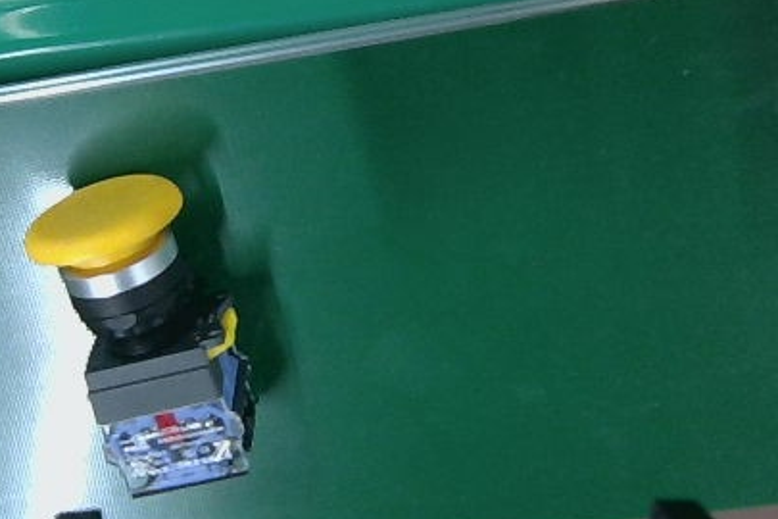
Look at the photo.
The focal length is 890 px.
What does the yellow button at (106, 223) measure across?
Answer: 1.5 in
